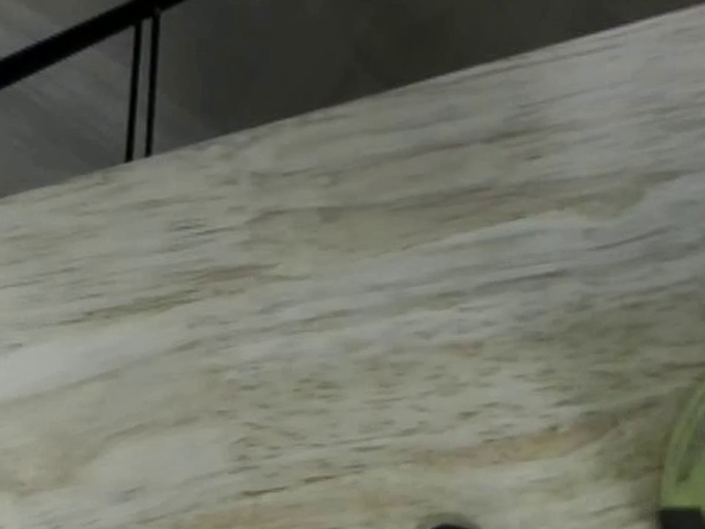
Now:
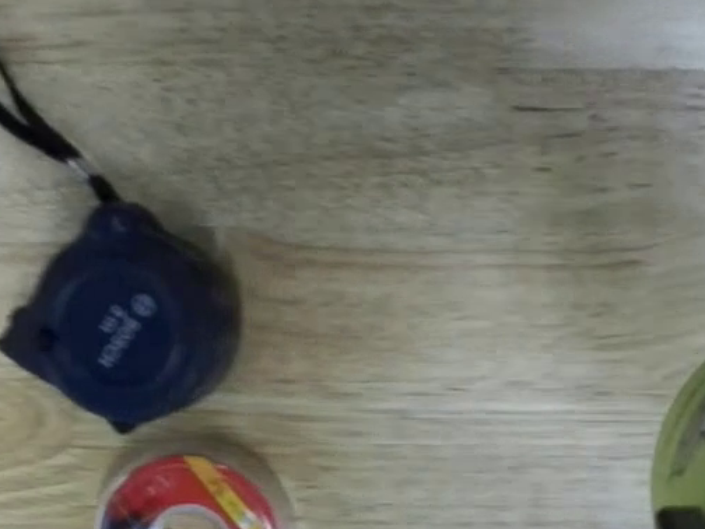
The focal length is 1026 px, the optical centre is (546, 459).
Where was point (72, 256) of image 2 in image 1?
out of view
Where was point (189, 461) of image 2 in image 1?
out of view
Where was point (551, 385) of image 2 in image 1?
out of view
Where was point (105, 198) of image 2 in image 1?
out of view
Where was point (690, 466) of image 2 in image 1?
moved
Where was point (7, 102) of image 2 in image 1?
out of view
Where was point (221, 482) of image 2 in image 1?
out of view
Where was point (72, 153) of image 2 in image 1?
out of view
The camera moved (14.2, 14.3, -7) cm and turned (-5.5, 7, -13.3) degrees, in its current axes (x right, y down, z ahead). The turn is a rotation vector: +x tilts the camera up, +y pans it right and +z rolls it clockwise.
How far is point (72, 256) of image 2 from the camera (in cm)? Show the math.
Same point in image 1: out of view, so can't triangulate
Estimated depth ~ 31.5 cm
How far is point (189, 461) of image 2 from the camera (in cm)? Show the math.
Same point in image 1: out of view, so can't triangulate
Estimated depth ~ 34.7 cm
